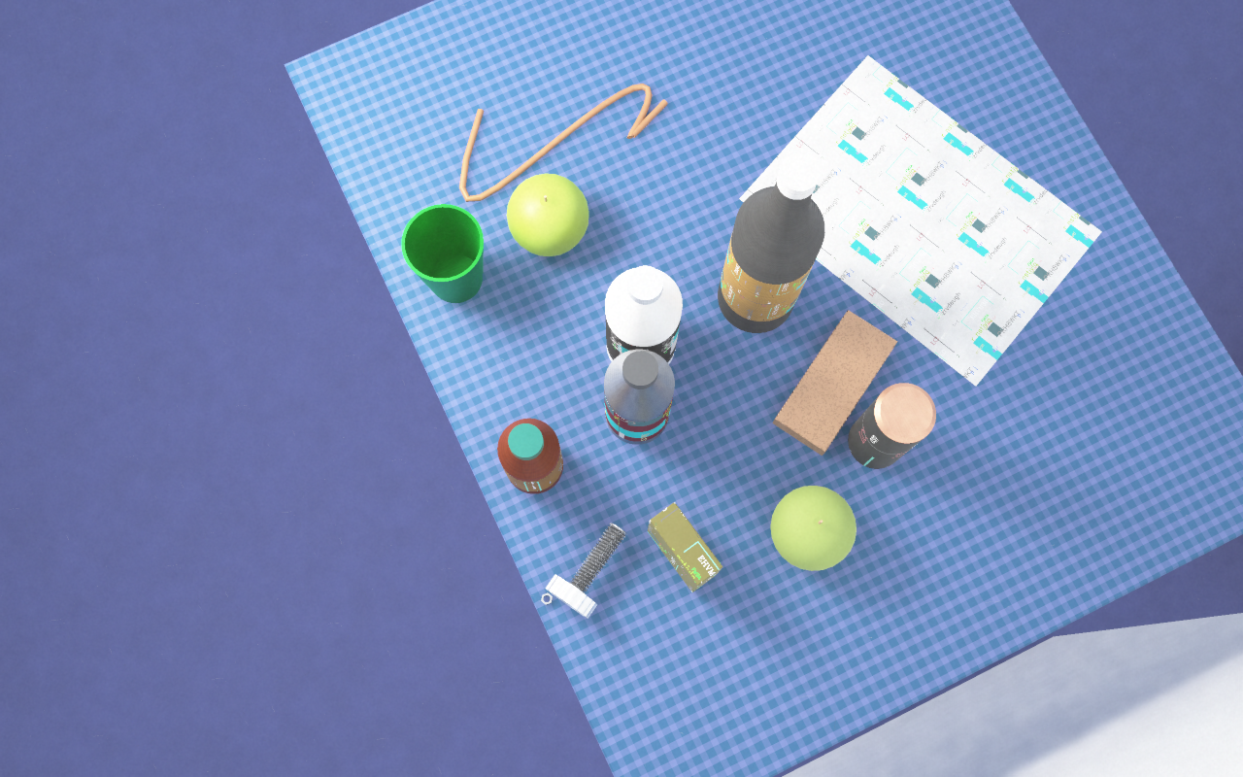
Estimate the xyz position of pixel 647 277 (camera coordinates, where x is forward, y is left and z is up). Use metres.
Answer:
(1.032, -0.021, 0.092)

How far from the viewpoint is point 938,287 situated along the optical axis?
1.228m

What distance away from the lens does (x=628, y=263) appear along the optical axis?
1.234 m

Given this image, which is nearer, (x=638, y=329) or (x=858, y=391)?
(x=638, y=329)

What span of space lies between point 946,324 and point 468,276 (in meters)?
0.467

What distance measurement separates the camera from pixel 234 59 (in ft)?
7.549

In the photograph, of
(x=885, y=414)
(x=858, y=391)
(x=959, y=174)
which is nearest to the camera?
(x=885, y=414)

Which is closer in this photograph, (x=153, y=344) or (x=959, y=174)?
(x=959, y=174)

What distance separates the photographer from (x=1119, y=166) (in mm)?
2257

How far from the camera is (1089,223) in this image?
1.245 metres

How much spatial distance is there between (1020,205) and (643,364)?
0.470 metres

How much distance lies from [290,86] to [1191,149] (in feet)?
5.417

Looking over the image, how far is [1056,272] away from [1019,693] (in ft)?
2.215

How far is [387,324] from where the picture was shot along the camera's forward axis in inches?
85.87

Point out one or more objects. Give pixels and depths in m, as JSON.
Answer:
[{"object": "bottle", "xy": [643, 313], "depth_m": 1.054}]

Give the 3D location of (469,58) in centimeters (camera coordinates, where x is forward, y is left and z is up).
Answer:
(128.6, 15.7, 34.1)

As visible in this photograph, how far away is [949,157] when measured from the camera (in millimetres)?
1261

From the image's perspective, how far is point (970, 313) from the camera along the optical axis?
122.2 centimetres
